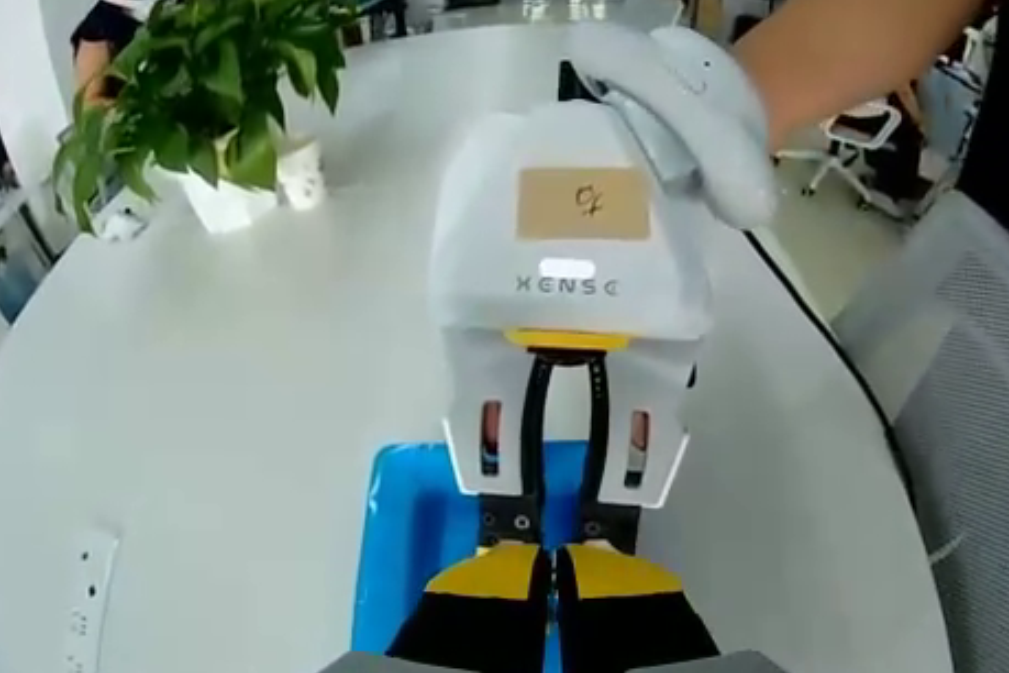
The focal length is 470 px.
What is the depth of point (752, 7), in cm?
357.3
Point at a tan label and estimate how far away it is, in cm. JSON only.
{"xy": [563, 203], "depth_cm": 8.9}
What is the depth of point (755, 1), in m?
3.526
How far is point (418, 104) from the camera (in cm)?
72.3
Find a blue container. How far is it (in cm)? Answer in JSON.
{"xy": [420, 522], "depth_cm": 23.9}
